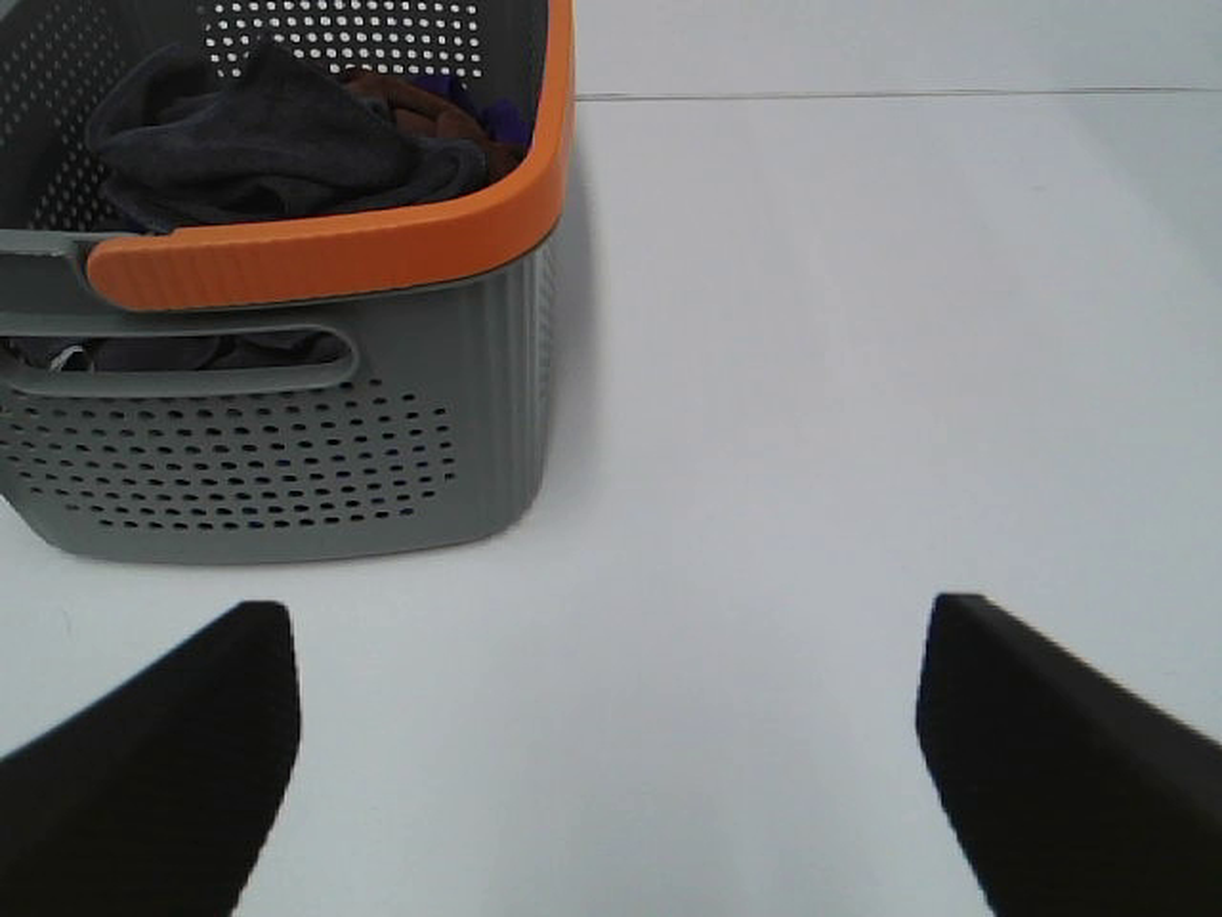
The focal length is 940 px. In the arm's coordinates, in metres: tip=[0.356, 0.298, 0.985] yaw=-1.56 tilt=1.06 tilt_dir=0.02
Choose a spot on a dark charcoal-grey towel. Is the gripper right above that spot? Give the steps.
Dark charcoal-grey towel: at (251, 144)
Going straight down, the gripper lands: below the picture
Gap right in the picture ≈ -0.166 m
Gap up in the picture ≈ 0.332 m
Picture right, in the arm's axes = (cos(yaw), sin(yaw)) = (cos(-1.56), sin(-1.56)) = (0.011, -1.000)
Picture up, in the arm's axes = (-sin(yaw), cos(yaw)) = (1.000, 0.011)
Move = gap right × picture right + gap up × picture up = -0.166 × (0.011, -1.000) + 0.332 × (1.000, 0.011) = (0.330, 0.170) m
Goal = tip + move = (0.356, 0.298) + (0.330, 0.170) = (0.686, 0.468) m
Distance to move = √(0.330² + 0.170²) = 0.371 m
Lined up (within 0.02 m)? 0.371 ≥ 0.02, so no
